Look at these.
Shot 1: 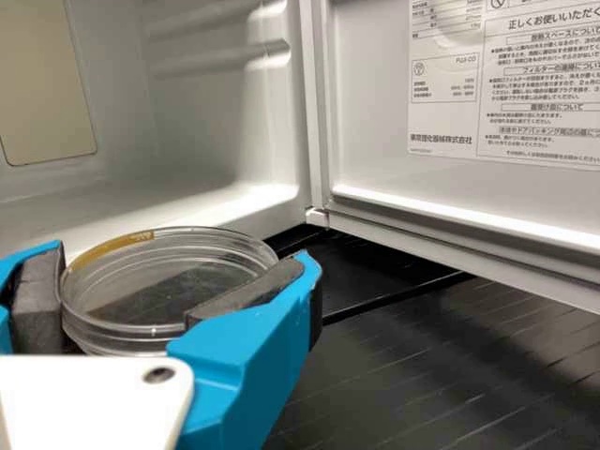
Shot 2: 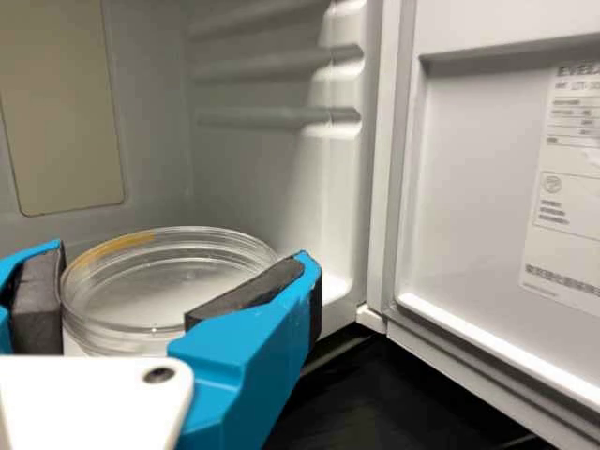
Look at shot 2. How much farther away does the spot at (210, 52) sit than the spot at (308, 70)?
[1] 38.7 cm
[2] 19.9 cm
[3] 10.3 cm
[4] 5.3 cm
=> [3]
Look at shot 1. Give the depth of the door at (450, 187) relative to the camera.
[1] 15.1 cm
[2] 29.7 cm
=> [2]
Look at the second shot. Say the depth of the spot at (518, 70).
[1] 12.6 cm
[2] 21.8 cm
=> [2]
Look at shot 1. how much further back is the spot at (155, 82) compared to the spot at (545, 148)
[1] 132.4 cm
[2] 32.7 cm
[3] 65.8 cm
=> [2]
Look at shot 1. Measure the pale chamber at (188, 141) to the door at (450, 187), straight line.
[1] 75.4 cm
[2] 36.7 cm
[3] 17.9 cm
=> [2]
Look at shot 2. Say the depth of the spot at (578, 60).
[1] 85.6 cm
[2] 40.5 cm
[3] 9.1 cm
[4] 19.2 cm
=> [4]
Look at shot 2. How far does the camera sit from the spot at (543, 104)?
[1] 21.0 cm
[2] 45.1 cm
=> [1]
